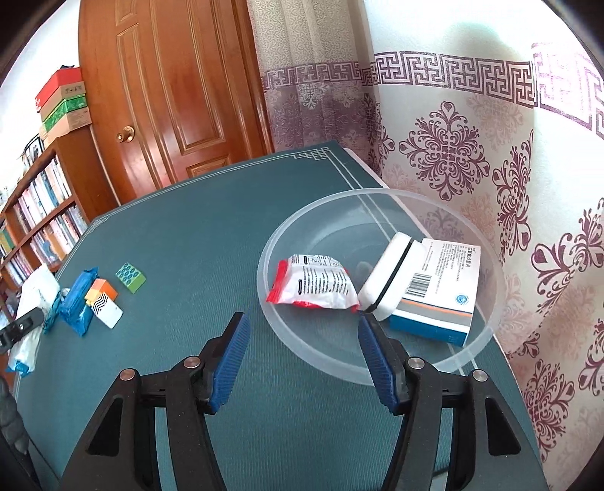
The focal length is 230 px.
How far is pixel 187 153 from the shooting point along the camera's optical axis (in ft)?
2.59

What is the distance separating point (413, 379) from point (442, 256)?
6.01 inches

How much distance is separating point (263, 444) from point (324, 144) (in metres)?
0.57

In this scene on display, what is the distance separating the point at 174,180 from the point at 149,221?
0.56 meters

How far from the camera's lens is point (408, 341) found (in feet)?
0.53

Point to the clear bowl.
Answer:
[339,340]

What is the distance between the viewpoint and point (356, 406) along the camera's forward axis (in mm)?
134

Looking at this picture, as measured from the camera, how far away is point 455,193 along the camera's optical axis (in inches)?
11.09

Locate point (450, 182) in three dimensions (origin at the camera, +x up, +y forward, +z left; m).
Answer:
(0.107, 0.277, -0.216)

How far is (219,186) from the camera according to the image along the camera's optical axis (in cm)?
44.1

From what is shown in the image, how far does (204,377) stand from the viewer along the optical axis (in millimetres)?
68

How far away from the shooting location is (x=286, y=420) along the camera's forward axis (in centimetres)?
13.3

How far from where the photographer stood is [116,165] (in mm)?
729

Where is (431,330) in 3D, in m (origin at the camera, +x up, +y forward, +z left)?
(-0.053, 0.142, -0.092)

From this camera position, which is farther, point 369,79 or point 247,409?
point 369,79

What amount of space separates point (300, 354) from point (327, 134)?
522 millimetres

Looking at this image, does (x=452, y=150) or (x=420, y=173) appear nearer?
(x=452, y=150)

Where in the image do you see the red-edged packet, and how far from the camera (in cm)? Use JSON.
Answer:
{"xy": [315, 285], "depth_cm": 17.1}

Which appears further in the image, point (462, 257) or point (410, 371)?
point (462, 257)
